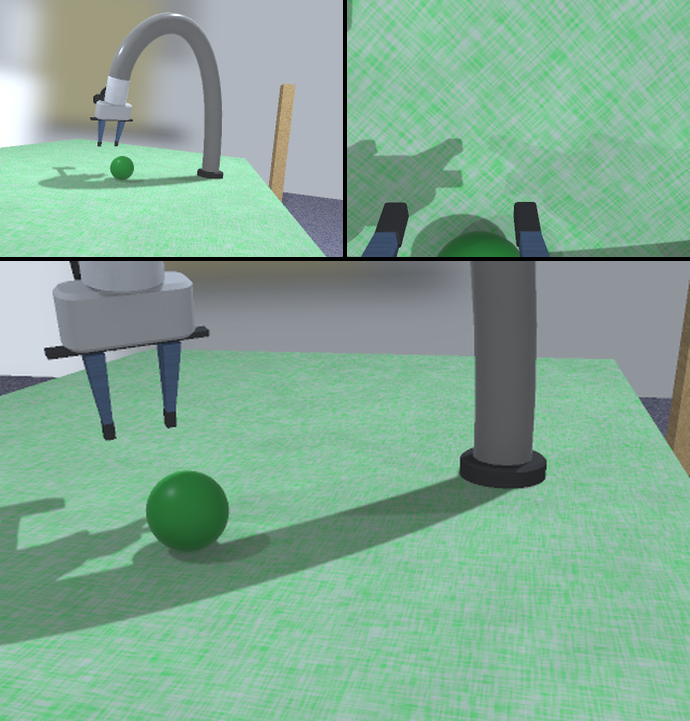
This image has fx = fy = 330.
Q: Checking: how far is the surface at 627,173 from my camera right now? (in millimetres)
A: 244
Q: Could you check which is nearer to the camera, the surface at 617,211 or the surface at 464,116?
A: surface at 464,116
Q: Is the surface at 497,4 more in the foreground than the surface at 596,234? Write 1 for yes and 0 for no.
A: 1
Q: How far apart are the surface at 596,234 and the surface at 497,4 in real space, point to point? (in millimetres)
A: 180
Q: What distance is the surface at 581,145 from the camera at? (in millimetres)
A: 233
